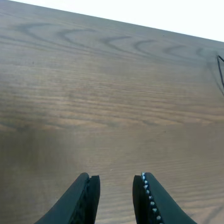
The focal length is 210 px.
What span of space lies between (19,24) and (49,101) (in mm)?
219

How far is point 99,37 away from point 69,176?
0.370 metres

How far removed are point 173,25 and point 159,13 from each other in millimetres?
80

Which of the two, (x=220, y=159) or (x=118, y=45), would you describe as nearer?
(x=220, y=159)

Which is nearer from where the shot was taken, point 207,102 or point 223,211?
point 223,211

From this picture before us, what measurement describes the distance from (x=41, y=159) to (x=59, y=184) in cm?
4.8

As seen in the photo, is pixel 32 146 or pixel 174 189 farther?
pixel 174 189

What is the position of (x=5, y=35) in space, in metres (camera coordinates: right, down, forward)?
(-0.228, -0.163, 0.440)

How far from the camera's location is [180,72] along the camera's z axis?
58.1cm

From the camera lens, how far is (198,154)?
0.442 meters

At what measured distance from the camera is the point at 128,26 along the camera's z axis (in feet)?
2.028

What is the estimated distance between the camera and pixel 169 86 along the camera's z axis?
532 millimetres

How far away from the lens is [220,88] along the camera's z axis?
0.611 metres

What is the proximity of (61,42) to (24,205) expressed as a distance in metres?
0.354

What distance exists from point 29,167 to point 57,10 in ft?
1.377

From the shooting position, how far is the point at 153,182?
8.1 centimetres

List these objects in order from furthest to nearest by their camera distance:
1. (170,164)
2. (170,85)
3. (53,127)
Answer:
(170,85), (170,164), (53,127)

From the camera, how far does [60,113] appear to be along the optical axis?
0.385 metres

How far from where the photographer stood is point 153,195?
71mm

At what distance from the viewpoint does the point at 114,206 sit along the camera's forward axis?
0.327 meters

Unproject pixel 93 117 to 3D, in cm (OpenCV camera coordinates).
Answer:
(-3.6, 1.0, 40.4)

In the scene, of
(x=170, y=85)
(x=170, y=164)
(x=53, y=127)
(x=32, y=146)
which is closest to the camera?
(x=32, y=146)

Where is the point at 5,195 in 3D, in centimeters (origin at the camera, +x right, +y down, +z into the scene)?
(-14.8, 11.6, 28.7)
